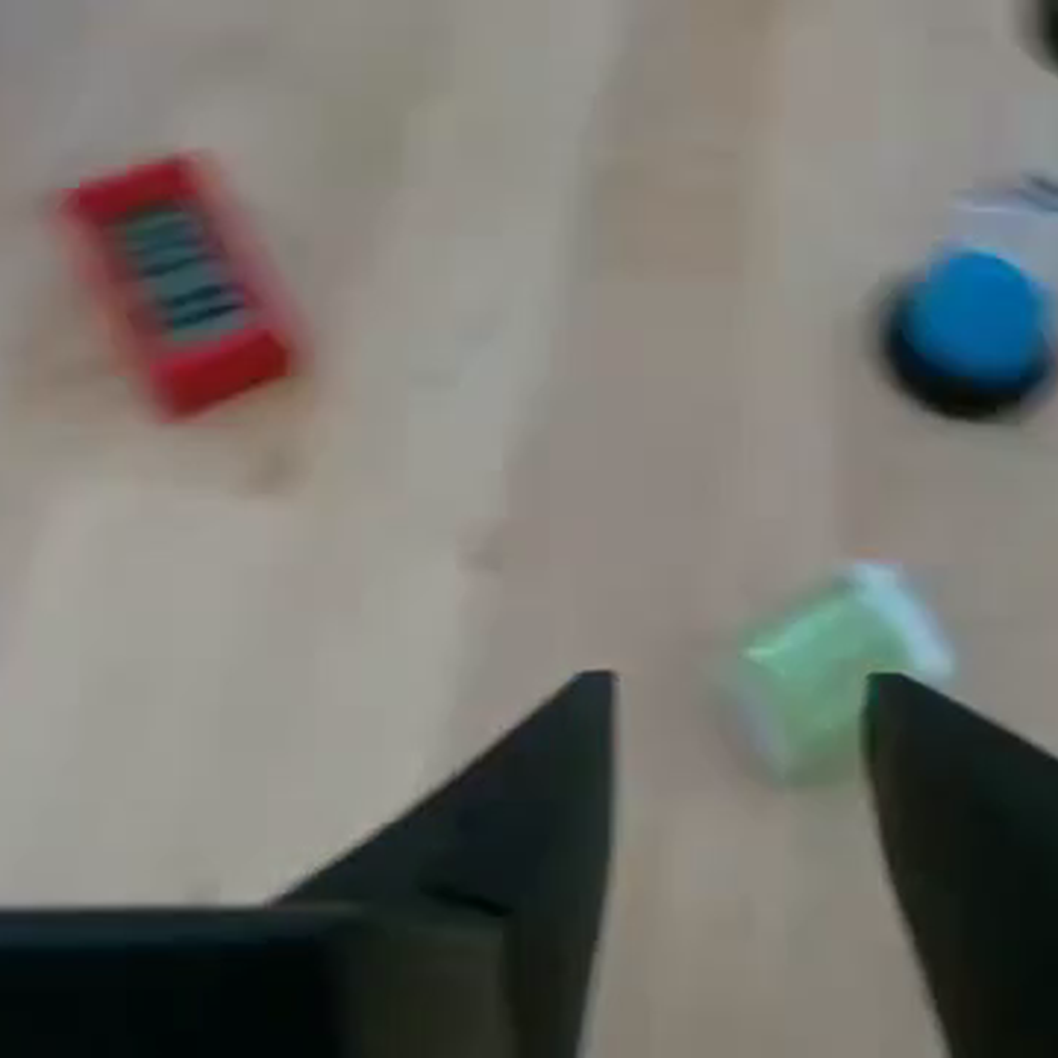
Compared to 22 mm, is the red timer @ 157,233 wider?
yes

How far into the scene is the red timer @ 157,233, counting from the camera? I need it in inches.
about 8.6 in

